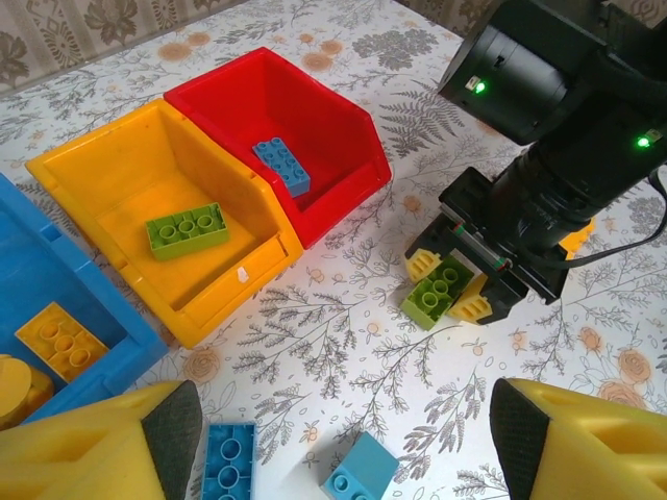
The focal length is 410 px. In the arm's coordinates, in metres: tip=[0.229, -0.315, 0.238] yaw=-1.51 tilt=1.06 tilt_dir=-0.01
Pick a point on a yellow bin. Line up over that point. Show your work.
Yellow bin: pixel (149, 166)
Where the gripper would land: (308, 485)
Gap right in the image ~ -0.157 m
Gap up in the image ~ 0.253 m
Image right, in the arm's axes = (cos(yaw), sin(yaw)) = (cos(-1.51), sin(-1.51)) = (0.061, -0.998)
Image up, in the arm's axes = (-sin(yaw), cos(yaw)) = (0.998, 0.061)
Move = gap right * image right + gap up * image up = -0.157 * (0.061, -0.998) + 0.253 * (0.998, 0.061) = (0.243, 0.172) m
Goal = tip + move = (0.229, -0.315) + (0.243, 0.172) = (0.472, -0.143) m
Length of the move = sqrt(0.243**2 + 0.172**2) = 0.298 m
Lined up to begin with (within 0.02 m)? 0.298 >= 0.02, so no
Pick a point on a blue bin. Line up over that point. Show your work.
Blue bin: pixel (45, 270)
Where the gripper would land: (308, 485)
Gap right in the image ~ -0.225 m
Gap up in the image ~ 0.154 m
Image right, in the arm's axes = (cos(yaw), sin(yaw)) = (cos(-1.51), sin(-1.51)) = (0.061, -0.998)
Image up, in the arm's axes = (-sin(yaw), cos(yaw)) = (0.998, 0.061)
Move = gap right * image right + gap up * image up = -0.225 * (0.061, -0.998) + 0.154 * (0.998, 0.061) = (0.140, 0.234) m
Goal = tip + move = (0.229, -0.315) + (0.140, 0.234) = (0.369, -0.081) m
Length of the move = sqrt(0.140**2 + 0.234**2) = 0.273 m
Lined up to begin with (within 0.02 m)? 0.273 >= 0.02, so no
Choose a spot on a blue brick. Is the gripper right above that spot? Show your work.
Blue brick: pixel (274, 153)
Where the gripper would land: (308, 485)
Gap right in the image ~ -0.045 m
Gap up in the image ~ 0.286 m
Image right, in the arm's axes = (cos(yaw), sin(yaw)) = (cos(-1.51), sin(-1.51)) = (0.061, -0.998)
Image up, in the arm's axes = (-sin(yaw), cos(yaw)) = (0.998, 0.061)
Move = gap right * image right + gap up * image up = -0.045 * (0.061, -0.998) + 0.286 * (0.998, 0.061) = (0.283, 0.062) m
Goal = tip + move = (0.229, -0.315) + (0.283, 0.062) = (0.512, -0.253) m
Length of the move = sqrt(0.283**2 + 0.062**2) = 0.290 m
Lined up (within 0.02 m)? 0.290 >= 0.02, so no
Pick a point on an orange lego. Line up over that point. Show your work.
Orange lego: pixel (66, 346)
Where the gripper would land: (308, 485)
Gap right in the image ~ -0.177 m
Gap up in the image ~ 0.084 m
Image right, in the arm's axes = (cos(yaw), sin(yaw)) = (cos(-1.51), sin(-1.51)) = (0.061, -0.998)
Image up, in the arm's axes = (-sin(yaw), cos(yaw)) = (0.998, 0.061)
Move = gap right * image right + gap up * image up = -0.177 * (0.061, -0.998) + 0.084 * (0.998, 0.061) = (0.073, 0.182) m
Goal = tip + move = (0.229, -0.315) + (0.073, 0.182) = (0.302, -0.133) m
Length of the move = sqrt(0.073**2 + 0.182**2) = 0.196 m
Lined up to begin with (within 0.02 m)? 0.196 >= 0.02, so no
